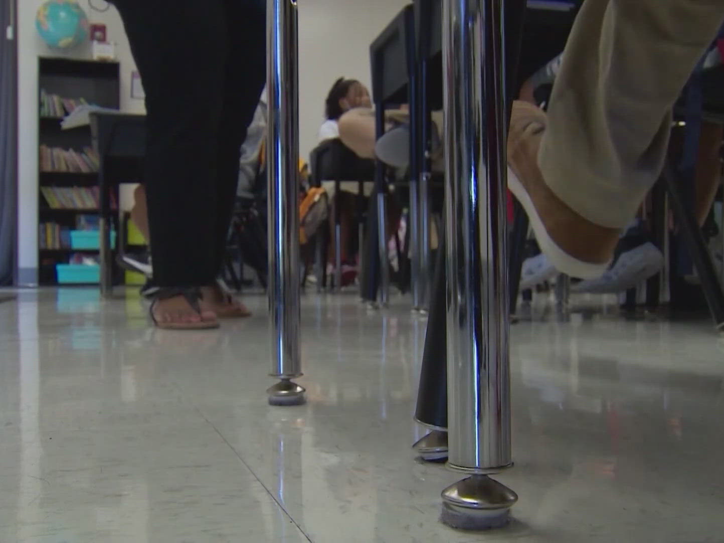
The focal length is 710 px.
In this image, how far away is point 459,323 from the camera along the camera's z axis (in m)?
0.31

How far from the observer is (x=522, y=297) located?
2.66 m

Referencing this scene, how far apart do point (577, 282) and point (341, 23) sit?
4.15 m

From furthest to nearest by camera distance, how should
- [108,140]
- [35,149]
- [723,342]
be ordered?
1. [35,149]
2. [108,140]
3. [723,342]

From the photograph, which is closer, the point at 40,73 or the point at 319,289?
the point at 319,289

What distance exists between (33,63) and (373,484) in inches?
227

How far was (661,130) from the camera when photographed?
2.51ft

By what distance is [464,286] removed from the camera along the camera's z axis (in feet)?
1.02

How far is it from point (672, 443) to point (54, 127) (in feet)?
18.6

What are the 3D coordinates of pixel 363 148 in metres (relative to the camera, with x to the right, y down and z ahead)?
(0.01, -0.44, 2.53)

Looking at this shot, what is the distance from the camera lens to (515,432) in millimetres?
537

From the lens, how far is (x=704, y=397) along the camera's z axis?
683 millimetres

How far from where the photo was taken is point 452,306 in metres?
0.31

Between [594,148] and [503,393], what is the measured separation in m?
0.48

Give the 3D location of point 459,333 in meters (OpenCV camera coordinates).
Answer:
(0.04, 0.03, 0.31)

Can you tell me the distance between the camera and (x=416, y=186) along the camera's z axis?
1881 mm

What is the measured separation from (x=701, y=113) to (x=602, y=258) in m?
0.61

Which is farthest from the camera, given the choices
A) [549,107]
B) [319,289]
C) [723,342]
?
[319,289]

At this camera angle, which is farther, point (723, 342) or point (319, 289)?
point (319, 289)

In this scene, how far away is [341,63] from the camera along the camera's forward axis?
19.7 feet

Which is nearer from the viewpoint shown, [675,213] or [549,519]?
[549,519]

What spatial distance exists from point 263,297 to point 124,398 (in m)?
2.55

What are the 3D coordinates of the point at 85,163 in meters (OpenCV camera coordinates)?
(-2.06, -0.81, 5.38)
